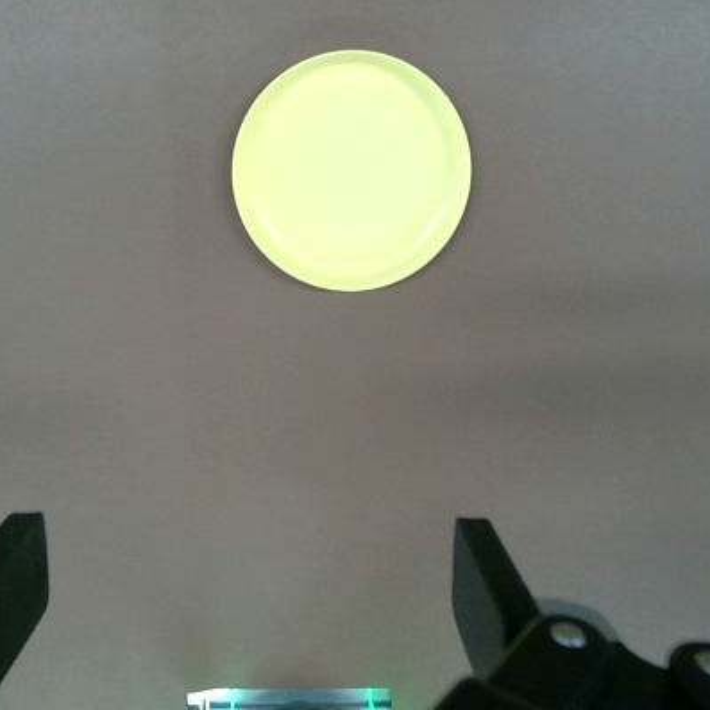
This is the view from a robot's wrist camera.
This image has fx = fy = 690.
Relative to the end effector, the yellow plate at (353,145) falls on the right.
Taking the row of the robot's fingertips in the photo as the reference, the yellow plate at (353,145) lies above it.
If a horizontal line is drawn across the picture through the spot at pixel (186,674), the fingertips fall above it.
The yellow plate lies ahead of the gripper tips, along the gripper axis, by 390mm.
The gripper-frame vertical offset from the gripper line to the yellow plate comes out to 122mm up.
